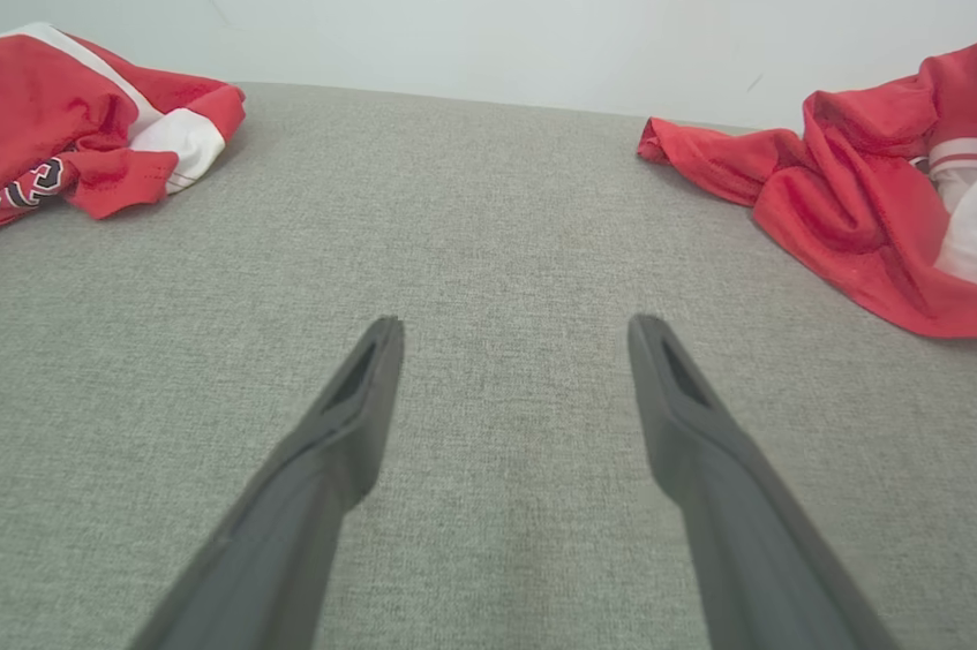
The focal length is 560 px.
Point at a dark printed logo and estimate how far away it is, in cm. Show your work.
Pixel: (47, 178)
Edges: (2, 208), (63, 169)
Span in the image = √((63 − 2)² + (208 − 169)²) = 72 px
Physical span ≈ 3.6 cm
Distance from the camera = focal length × physical span / span in the image = 560 × 3.6 / 72 = 28.0 cm
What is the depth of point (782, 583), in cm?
6.1
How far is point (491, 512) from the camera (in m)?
0.18
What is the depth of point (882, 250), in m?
0.28
